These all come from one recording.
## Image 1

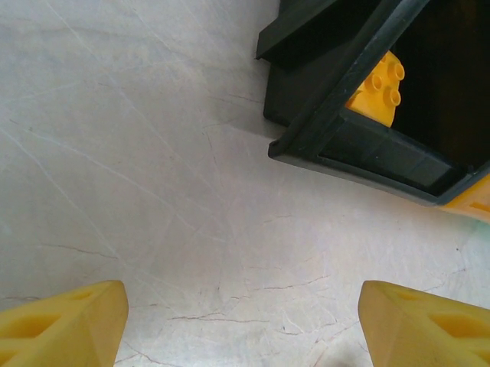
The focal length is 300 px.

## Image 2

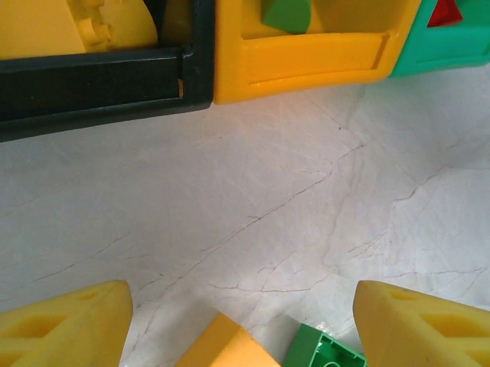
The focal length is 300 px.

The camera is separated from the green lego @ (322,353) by 15.3 centimetres.
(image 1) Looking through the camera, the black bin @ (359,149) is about 12.3 centimetres away.
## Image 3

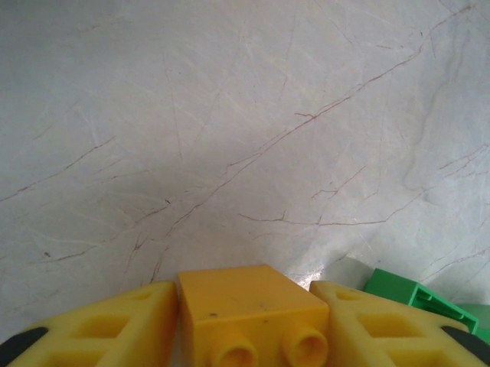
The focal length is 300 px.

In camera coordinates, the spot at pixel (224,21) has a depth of 10.2 centimetres.
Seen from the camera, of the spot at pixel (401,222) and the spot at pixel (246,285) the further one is the spot at pixel (401,222).
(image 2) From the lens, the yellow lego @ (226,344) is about 12.3 centimetres away.
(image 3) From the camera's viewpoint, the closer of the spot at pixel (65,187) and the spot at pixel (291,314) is the spot at pixel (291,314).
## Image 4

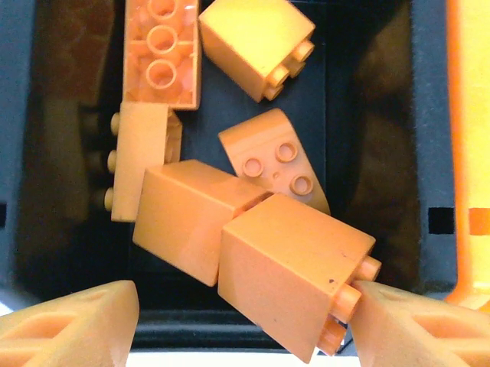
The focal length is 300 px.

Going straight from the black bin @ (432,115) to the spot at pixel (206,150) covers 9.9 centimetres.
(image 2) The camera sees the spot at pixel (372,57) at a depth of 17.5 centimetres.
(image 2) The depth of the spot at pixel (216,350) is 12.5 centimetres.
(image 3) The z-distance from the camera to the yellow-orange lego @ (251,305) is 7.0 centimetres.
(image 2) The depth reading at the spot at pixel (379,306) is 7.7 centimetres.
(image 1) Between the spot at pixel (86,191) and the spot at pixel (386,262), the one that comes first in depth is the spot at pixel (86,191).
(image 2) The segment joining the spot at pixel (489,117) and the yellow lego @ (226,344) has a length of 30.6 centimetres.
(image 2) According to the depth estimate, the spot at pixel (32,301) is 12.7 centimetres from the camera.
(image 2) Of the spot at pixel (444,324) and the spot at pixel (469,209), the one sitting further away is the spot at pixel (469,209).
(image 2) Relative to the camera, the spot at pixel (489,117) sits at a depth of 27.3 centimetres.
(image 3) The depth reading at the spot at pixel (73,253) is 8.8 centimetres.
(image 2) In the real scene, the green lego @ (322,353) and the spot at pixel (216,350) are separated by 6.2 centimetres, point to point.
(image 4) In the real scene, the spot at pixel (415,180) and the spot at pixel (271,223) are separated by 4.3 centimetres, point to point.
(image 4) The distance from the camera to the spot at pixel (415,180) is 8.0 centimetres.
